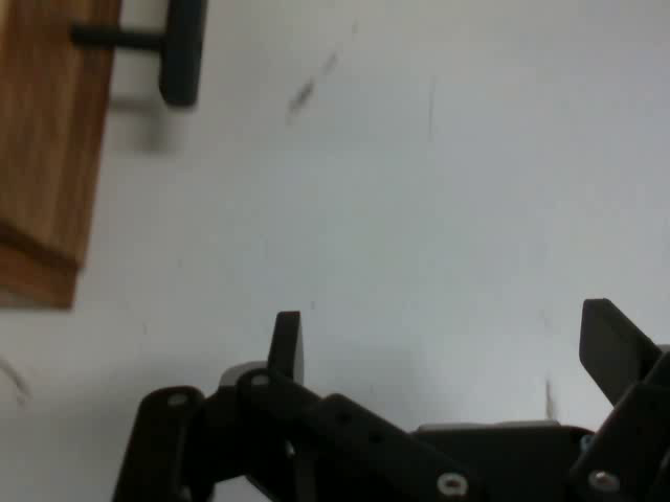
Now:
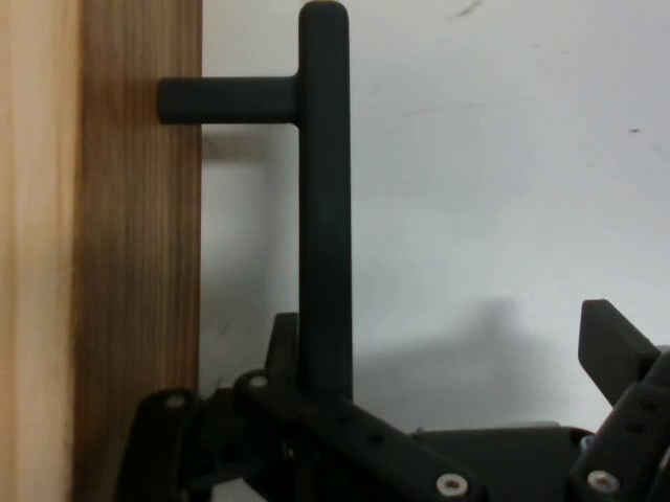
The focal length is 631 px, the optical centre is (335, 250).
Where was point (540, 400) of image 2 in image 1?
[562, 93]
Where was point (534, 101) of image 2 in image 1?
out of view
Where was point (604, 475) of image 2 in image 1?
on the gripper
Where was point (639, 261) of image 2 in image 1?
[625, 20]
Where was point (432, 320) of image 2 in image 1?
[493, 42]
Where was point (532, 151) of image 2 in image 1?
out of view
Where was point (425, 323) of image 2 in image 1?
[488, 43]
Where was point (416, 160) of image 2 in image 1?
out of view
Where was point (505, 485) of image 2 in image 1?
on the gripper
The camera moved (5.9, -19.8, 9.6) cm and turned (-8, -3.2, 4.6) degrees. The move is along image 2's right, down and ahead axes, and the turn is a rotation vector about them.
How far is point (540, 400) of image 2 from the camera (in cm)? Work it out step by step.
Same point in image 1: (562, 93)
Lens distortion: small
With the camera's turn undone = (562, 93) rotated by (8, 3.2, -4.6) degrees = (597, -30)
Parallax in y = -30 - 400 = -430 px
Pixels from centre = -30 - 250 = -280 px
Depth = (focal length * move down - pixels from centre * move ahead) / parallax = (631 * (-19.8) - (-280) * 9.6) / (-430) = (-12493.8 - (-2688)) / (-430) = -9805.8 / (-430) = 22.8 cm
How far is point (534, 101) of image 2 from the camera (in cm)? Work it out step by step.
Same point in image 1: out of view, so can't triangulate
Estimated depth ~ 24.3 cm
